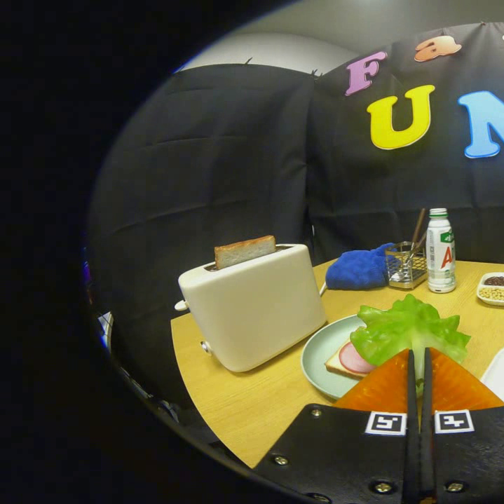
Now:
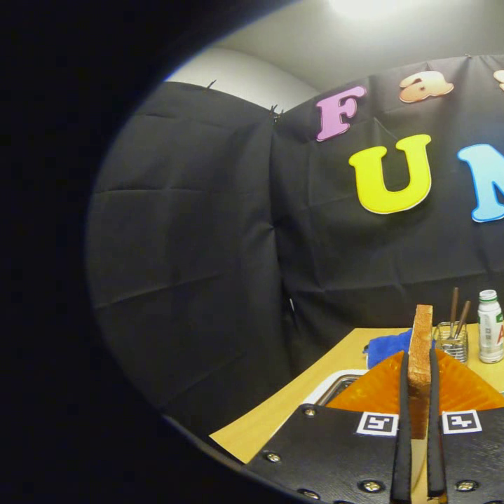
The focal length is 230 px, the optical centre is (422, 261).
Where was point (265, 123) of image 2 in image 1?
[306, 84]
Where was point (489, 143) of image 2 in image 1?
[489, 90]
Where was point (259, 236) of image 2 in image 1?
[292, 171]
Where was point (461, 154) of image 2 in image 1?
[461, 100]
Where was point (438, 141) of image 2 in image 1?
[442, 91]
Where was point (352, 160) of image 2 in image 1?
[369, 108]
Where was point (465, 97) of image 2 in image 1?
[473, 55]
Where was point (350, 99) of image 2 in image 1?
[374, 62]
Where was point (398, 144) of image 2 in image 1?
[407, 93]
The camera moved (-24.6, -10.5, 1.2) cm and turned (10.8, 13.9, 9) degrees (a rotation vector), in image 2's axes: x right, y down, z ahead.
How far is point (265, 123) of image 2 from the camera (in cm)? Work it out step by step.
In image 1: (306, 84)
Lens distortion: too large to triangulate
Depth by eye ≈ 80.3 cm
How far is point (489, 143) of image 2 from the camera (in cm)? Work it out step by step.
In image 1: (489, 90)
Lens distortion: too large to triangulate
Depth by eye ≈ 66.5 cm
